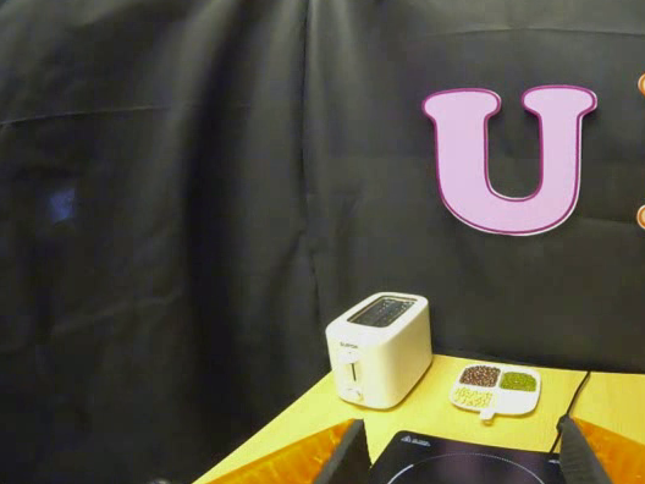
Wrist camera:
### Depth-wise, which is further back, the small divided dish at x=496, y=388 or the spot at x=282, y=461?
The small divided dish at x=496, y=388.

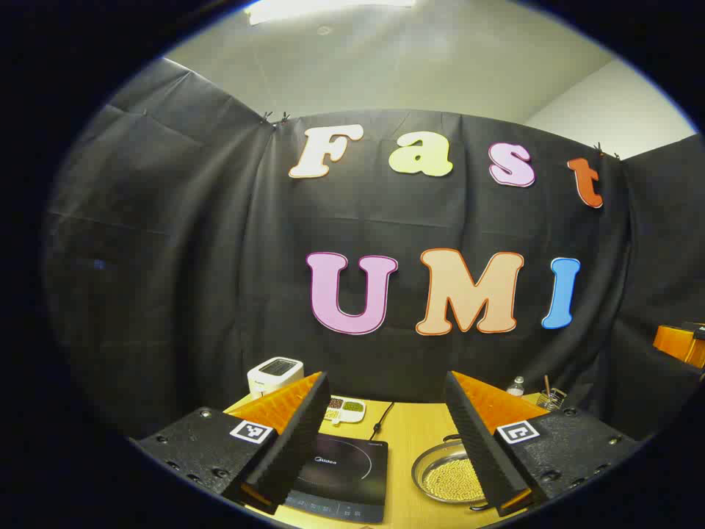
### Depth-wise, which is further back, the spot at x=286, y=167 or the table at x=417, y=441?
The spot at x=286, y=167.

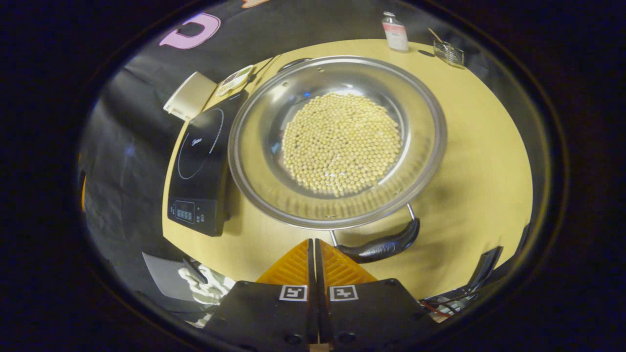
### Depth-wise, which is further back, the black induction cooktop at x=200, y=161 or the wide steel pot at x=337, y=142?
The black induction cooktop.

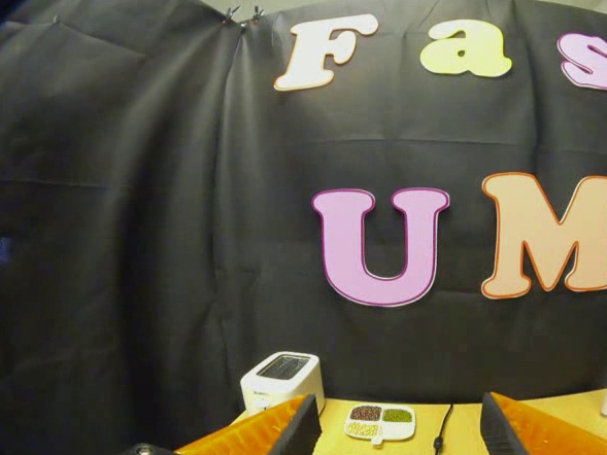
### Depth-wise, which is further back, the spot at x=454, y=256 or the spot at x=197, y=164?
The spot at x=197, y=164.

